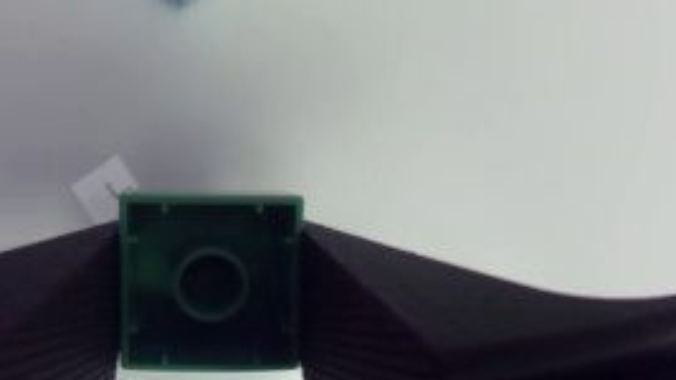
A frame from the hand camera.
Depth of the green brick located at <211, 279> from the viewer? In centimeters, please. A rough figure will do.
10 centimeters.
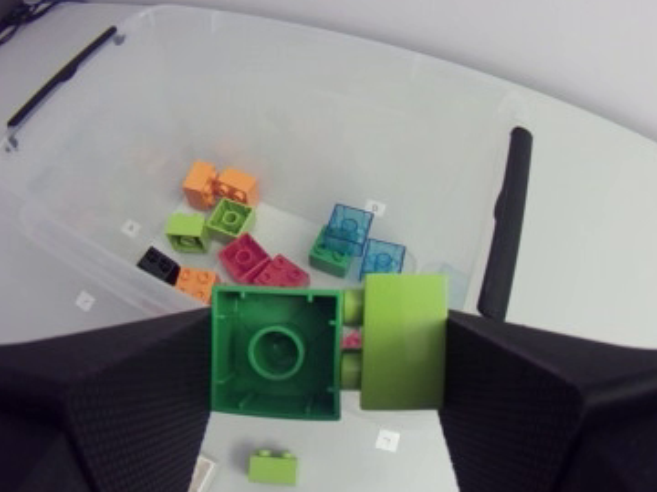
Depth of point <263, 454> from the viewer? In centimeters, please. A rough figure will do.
25 centimeters.
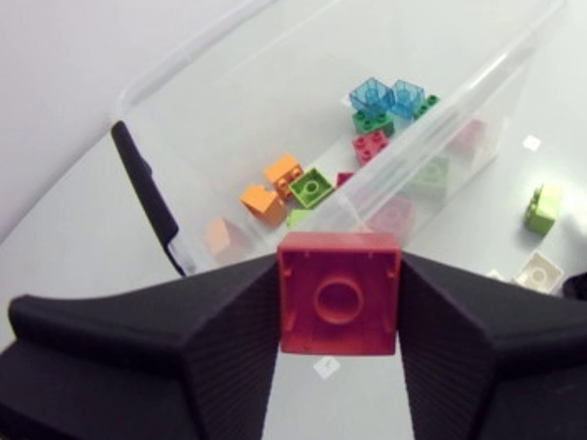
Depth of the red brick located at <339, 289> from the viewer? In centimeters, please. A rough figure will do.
10 centimeters.
